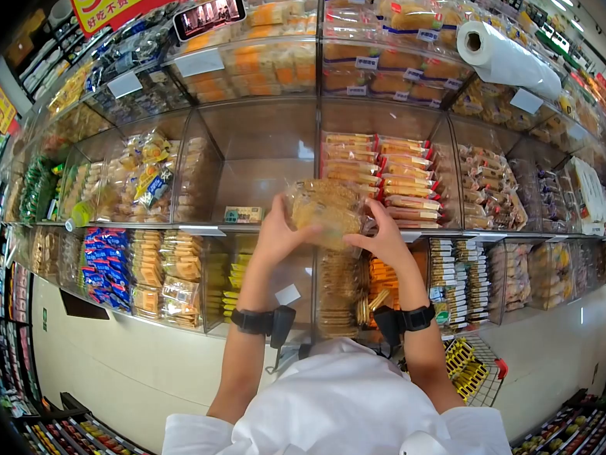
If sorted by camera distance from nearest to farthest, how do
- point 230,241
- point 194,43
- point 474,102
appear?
point 194,43, point 474,102, point 230,241

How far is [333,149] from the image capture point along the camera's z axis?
0.55 meters

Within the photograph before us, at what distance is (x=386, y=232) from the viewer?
346 mm

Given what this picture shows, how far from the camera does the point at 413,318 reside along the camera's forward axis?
32.5 cm

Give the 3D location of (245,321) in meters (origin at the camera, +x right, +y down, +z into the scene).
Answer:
(-0.090, 0.143, 0.339)

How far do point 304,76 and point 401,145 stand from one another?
0.30 metres

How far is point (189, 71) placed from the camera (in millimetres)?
353

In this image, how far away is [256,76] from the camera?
408 millimetres

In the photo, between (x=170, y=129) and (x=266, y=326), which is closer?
(x=266, y=326)

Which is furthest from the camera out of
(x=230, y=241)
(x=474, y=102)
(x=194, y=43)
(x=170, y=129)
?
(x=230, y=241)

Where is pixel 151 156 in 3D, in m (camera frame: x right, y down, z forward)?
(-0.420, -0.195, 0.540)

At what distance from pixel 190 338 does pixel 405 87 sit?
1.69 metres

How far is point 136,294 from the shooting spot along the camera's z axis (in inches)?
23.87

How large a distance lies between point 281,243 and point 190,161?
389mm

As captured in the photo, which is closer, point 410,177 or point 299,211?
point 299,211

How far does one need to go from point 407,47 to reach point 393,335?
503 millimetres

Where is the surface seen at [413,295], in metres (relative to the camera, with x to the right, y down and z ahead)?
(0.171, 0.106, 0.333)

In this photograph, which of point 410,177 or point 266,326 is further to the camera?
point 410,177

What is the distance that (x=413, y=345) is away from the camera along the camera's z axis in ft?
1.07

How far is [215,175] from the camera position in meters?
0.65

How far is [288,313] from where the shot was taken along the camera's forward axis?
363 mm

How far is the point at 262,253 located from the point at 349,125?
40.8 centimetres

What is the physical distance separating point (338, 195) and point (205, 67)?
34.7 centimetres
